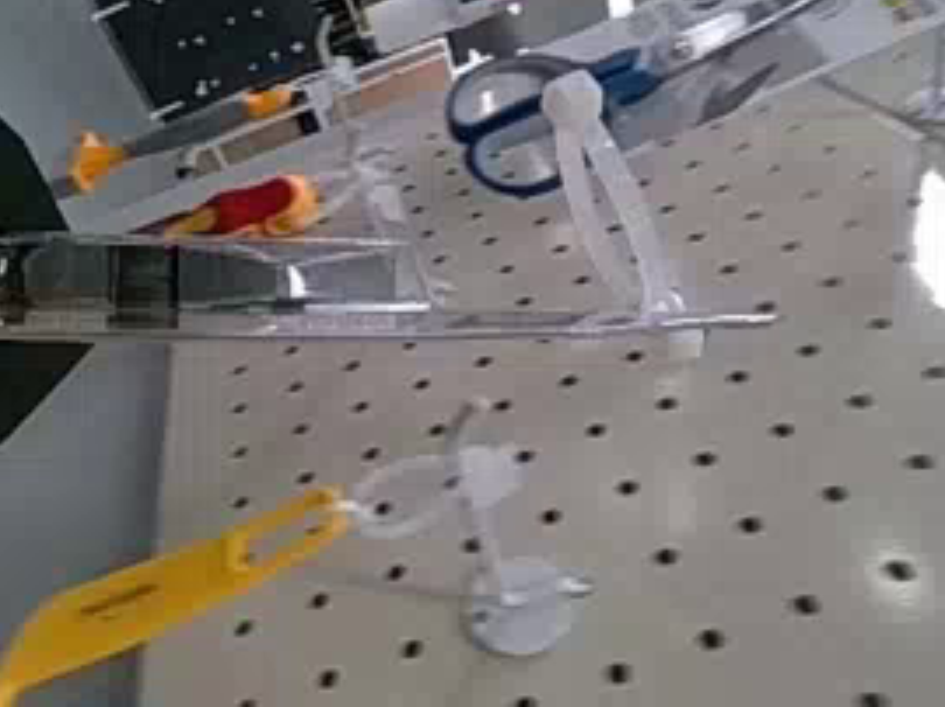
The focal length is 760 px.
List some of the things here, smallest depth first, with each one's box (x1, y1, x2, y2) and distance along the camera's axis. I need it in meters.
1. white plastic hook: [340, 399, 592, 654], 0.240 m
2. orange handled tool: [52, 84, 298, 196], 0.484 m

